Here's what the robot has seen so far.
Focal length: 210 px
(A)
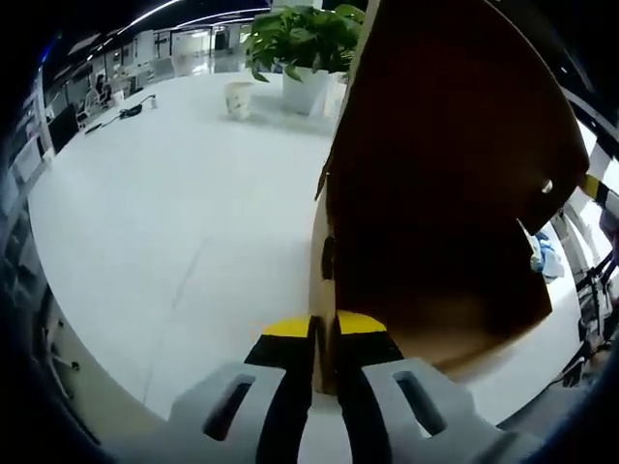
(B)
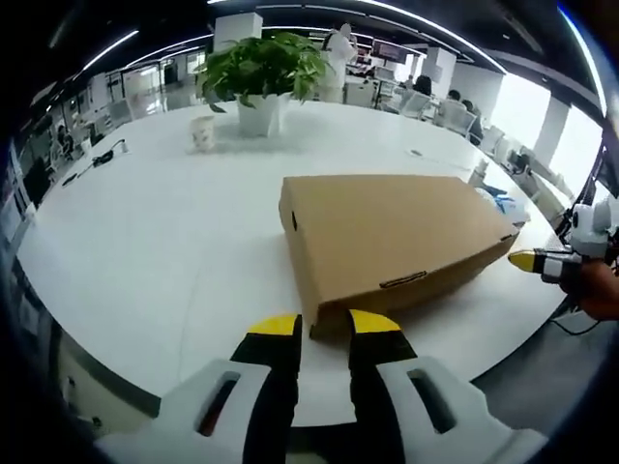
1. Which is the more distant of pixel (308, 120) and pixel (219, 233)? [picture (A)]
Pixel (308, 120).
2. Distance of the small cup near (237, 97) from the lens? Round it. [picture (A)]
36 cm.
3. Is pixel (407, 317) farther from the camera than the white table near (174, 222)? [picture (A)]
No.
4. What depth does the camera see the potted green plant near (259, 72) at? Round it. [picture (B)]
37 cm.
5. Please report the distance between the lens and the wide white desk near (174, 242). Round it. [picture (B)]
25 cm.
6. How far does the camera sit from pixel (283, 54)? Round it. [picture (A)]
33 cm.
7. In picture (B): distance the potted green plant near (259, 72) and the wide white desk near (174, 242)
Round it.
40 cm.
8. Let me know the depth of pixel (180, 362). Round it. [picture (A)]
12 cm.
